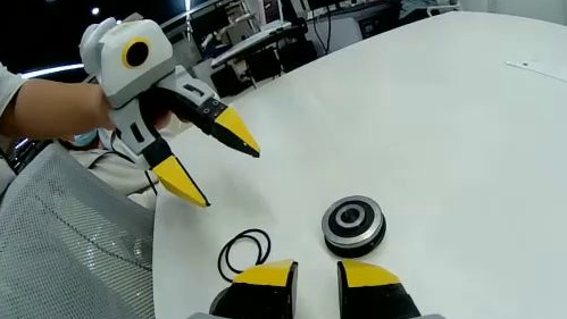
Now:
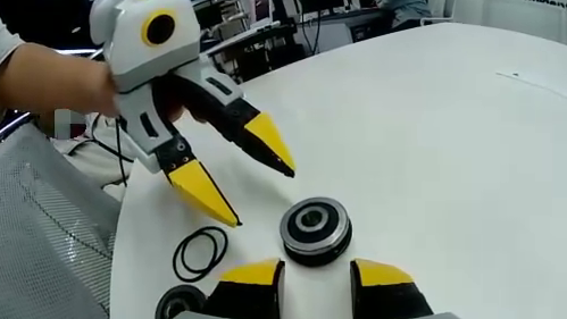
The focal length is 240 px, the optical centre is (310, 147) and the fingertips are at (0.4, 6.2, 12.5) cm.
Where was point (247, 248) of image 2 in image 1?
[289, 246]
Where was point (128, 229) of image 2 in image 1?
[165, 235]
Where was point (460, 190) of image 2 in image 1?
[478, 182]
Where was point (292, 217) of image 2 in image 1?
[332, 215]
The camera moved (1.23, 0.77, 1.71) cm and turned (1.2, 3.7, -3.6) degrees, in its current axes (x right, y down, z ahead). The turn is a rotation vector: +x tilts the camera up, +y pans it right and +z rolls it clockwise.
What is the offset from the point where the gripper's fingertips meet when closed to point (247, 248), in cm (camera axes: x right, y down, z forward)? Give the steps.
In image 1: (289, 246)
Lens distortion: too large to triangulate
Estimated depth ≈ 15.2 cm
Right of the camera ≈ -4.4 cm
Down from the camera ≈ 7.0 cm
From the fingertips = (right, down, depth) − fingertips = (-4.4, 7.0, 15.2) − (0.4, 6.2, 12.5) = (-4.8, 0.8, 2.7) cm
Would closing now pinch that exact spot? no
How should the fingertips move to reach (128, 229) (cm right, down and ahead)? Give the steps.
In image 1: (165, 235)
Lens distortion: too large to triangulate
Estimated depth ≈ 19.3 cm
Right of the camera ≈ -19.6 cm
Down from the camera ≈ 9.0 cm
From the fingertips = (right, down, depth) − fingertips = (-19.6, 9.0, 19.3) − (0.4, 6.2, 12.5) = (-20.0, 2.8, 6.8) cm
Would closing now pinch that exact spot? no
